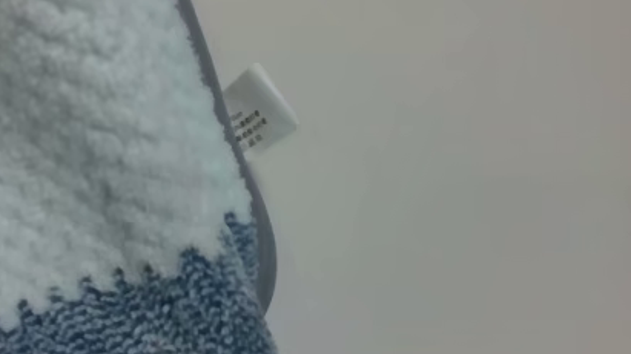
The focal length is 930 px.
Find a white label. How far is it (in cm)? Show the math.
Pixel: (263, 117)
Opposite edges: (235, 82), (275, 142)
Apparent size = sqrt((275 - 235)**2 + (142 - 82)**2) = 72 px
Real size ~ 1.9 cm
Distance from the camera = focal length * real size / apparent size = 930 * 1.9 / 72 = 24.5 cm
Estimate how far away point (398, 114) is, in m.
0.290
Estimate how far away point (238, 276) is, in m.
0.213
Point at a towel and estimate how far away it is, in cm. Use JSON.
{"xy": [3, 201], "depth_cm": 20.0}
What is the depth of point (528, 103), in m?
0.320
